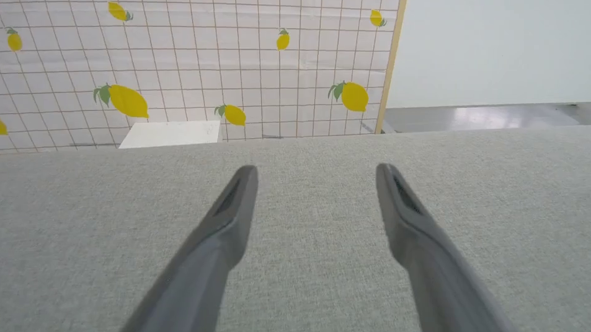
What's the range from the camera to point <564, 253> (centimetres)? That's 20.0 centimetres.
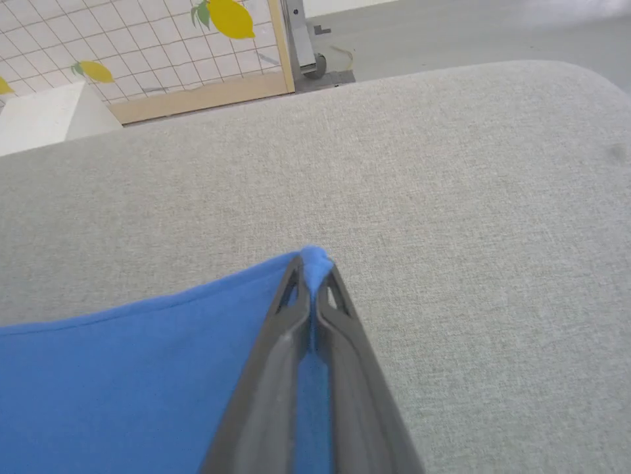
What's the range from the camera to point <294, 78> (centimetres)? That's 81.6 centimetres.
